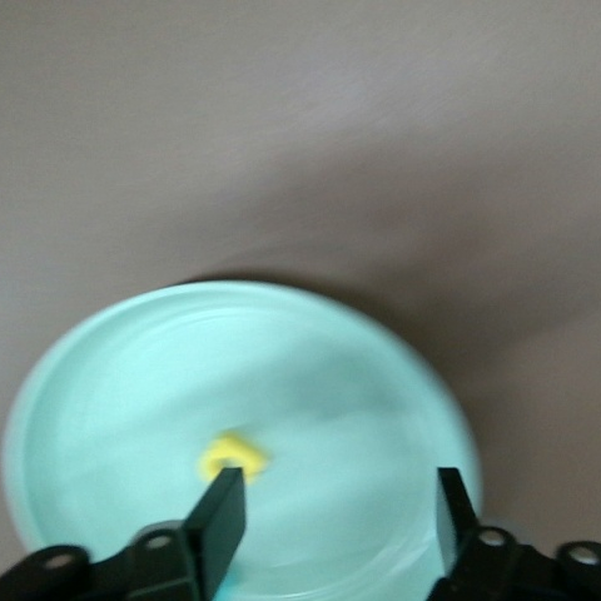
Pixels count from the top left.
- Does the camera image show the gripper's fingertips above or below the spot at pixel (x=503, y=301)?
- Below.
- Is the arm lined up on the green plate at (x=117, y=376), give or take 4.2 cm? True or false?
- False.
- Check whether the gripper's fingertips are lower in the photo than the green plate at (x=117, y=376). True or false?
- True.
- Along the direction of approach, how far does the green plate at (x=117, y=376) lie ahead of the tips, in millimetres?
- 40 mm.
